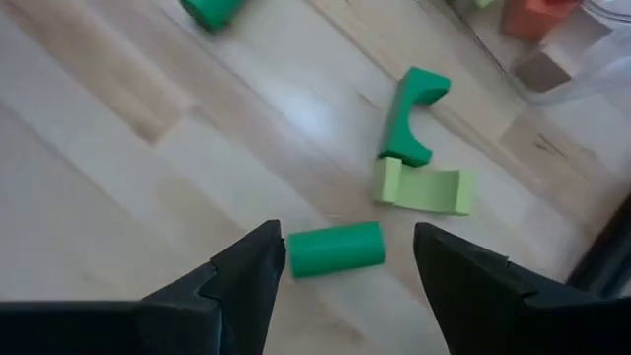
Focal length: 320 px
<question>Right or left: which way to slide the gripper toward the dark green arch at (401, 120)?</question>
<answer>Right, I think.</answer>
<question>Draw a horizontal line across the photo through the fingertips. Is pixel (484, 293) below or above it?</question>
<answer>Pixel (484, 293) appears below the fingertips in the photo.</answer>
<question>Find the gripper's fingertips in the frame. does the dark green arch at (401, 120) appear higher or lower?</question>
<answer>The dark green arch at (401, 120) is higher in the frame.</answer>
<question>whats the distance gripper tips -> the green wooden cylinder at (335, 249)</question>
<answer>Roughly 9.5 cm.</answer>
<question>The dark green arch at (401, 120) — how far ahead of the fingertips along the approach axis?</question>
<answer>11.6 cm.</answer>
